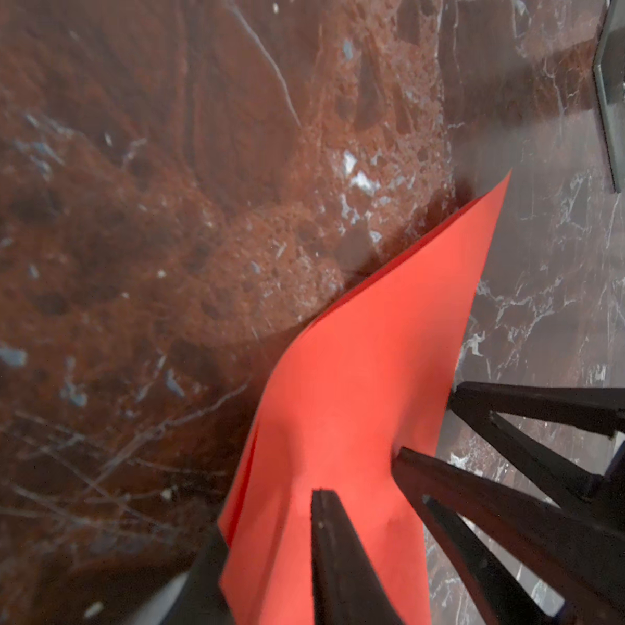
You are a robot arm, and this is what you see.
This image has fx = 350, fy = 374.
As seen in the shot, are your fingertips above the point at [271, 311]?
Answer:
no
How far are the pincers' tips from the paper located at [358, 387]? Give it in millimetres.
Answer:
46
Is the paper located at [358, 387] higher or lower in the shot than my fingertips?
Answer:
higher
